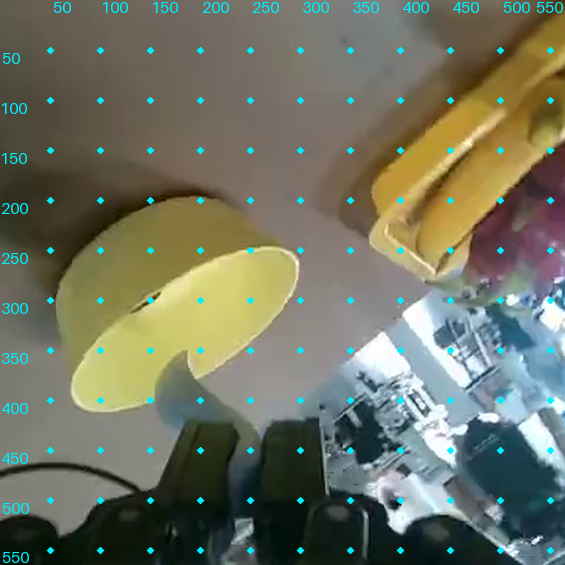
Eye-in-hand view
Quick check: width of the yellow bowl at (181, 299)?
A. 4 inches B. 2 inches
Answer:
A. 4 inches
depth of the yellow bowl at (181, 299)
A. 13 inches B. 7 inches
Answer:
A. 13 inches
